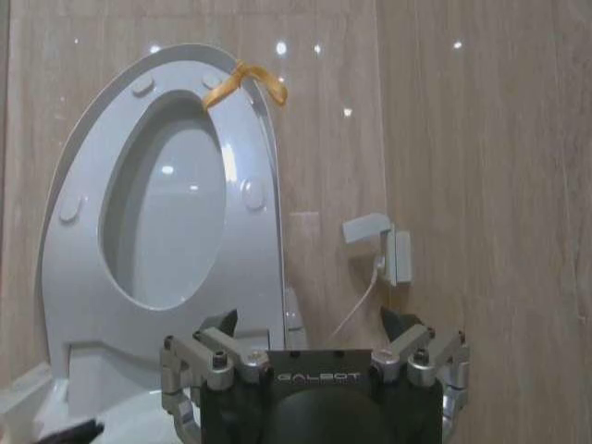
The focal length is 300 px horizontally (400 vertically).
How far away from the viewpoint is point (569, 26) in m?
0.279

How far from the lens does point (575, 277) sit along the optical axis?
0.279 metres

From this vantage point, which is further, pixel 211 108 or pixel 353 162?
pixel 353 162

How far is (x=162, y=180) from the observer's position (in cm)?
55.9

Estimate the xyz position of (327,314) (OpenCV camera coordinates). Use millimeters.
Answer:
(76, 170, 769)

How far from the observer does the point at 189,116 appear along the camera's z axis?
581 mm

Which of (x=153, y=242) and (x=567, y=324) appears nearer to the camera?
(x=567, y=324)

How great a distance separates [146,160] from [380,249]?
0.523 metres

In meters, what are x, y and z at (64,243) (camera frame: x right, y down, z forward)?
(-0.359, 0.021, 0.455)

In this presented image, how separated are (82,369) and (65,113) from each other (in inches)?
24.52

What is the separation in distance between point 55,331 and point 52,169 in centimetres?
50.5

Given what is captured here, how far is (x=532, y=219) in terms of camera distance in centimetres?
32.5

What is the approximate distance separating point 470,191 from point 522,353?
174mm

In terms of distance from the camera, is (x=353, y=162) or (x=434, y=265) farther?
(x=353, y=162)

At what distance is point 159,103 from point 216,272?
291 mm

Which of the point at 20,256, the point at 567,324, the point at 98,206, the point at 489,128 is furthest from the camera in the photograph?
the point at 20,256

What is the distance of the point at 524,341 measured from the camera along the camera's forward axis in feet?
1.105

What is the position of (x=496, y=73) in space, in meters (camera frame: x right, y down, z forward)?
(0.245, -0.141, 0.368)

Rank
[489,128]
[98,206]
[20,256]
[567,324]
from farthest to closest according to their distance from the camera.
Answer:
[20,256] → [98,206] → [489,128] → [567,324]

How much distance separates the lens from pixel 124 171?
530 millimetres

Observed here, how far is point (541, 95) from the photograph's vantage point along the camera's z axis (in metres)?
0.308

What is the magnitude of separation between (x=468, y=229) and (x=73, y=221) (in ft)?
1.985

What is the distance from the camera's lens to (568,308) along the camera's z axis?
0.285 m
